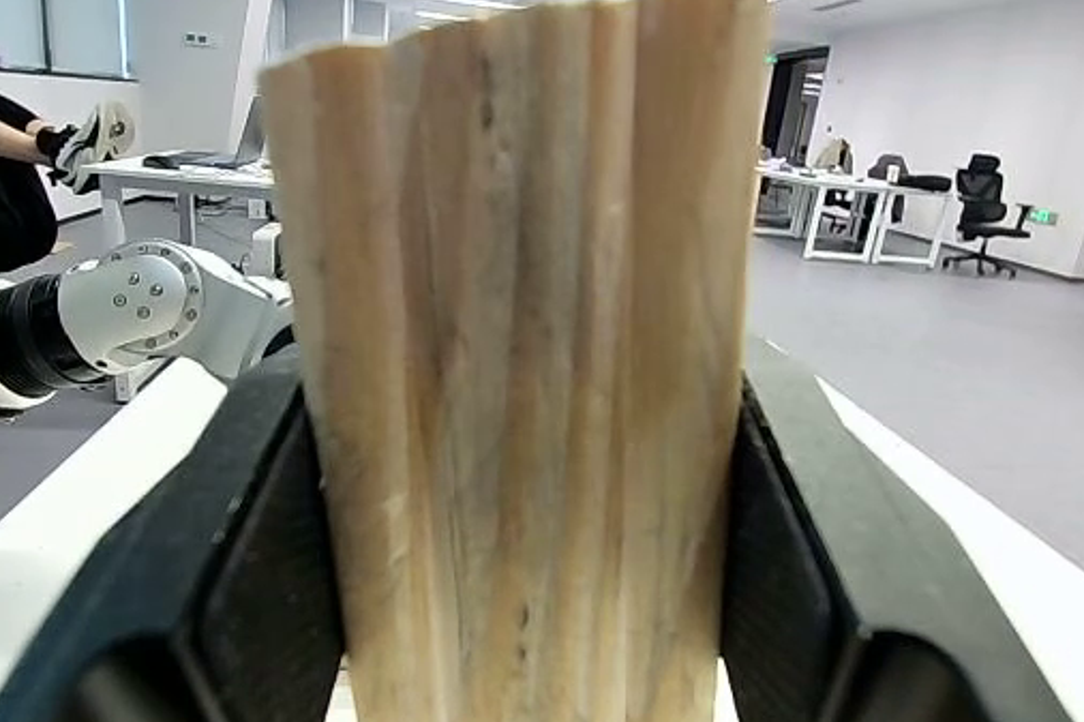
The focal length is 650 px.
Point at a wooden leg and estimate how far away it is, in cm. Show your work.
Location: (519, 187)
Opposite edges: (305, 382), (738, 382)
Size in the image = 738 − 305 = 433 px
True size ≈ 4.5 cm
Depth = focal length × true size / size in the image = 650 × 4.5 / 433 = 6.8 cm
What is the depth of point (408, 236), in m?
0.07
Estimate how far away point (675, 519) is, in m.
0.07
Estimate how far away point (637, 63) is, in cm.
6.1
